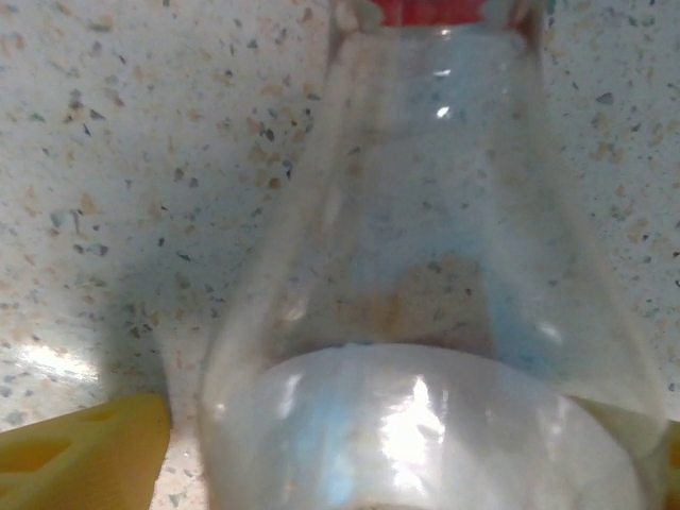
pre-approach end effector alignment for the red-capped bottle at (425, 266): Right: 0.017 meters, up: 0.030 meters
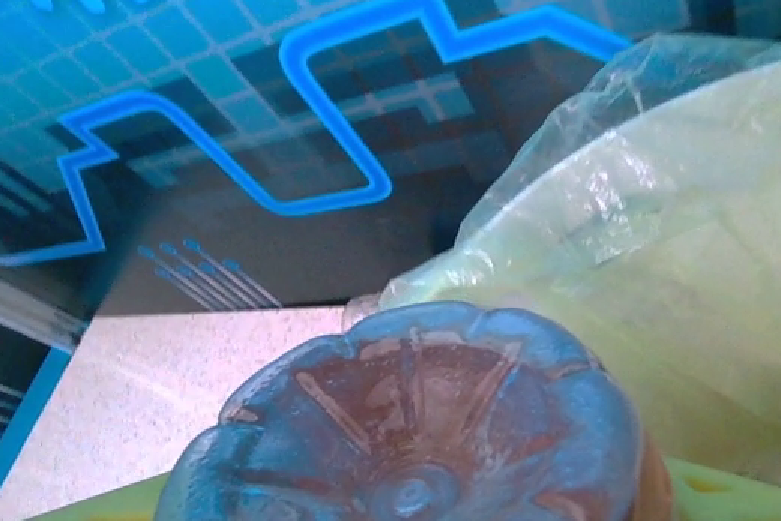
pre-approach end effector alignment for the brownish bottle at (413, 478): Left: 0.004 meters, up: 0.019 meters
